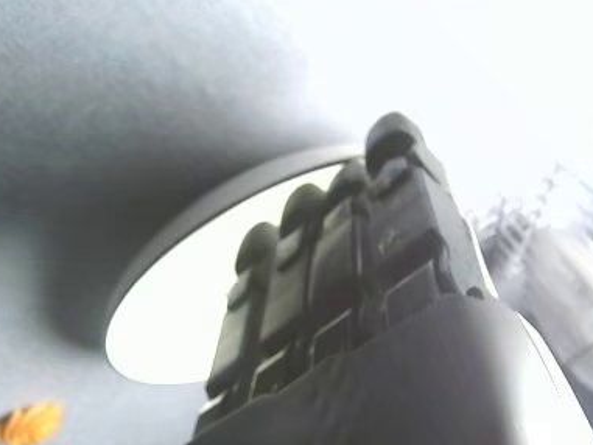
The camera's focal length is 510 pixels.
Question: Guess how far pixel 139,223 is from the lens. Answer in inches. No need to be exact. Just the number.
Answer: 8

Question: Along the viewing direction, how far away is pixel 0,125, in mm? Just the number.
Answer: 149

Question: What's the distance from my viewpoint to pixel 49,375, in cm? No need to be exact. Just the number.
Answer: 27

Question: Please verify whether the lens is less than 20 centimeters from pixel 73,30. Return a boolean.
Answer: true

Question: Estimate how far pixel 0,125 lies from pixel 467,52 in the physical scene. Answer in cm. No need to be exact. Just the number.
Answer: 19

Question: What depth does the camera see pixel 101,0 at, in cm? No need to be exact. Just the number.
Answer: 14

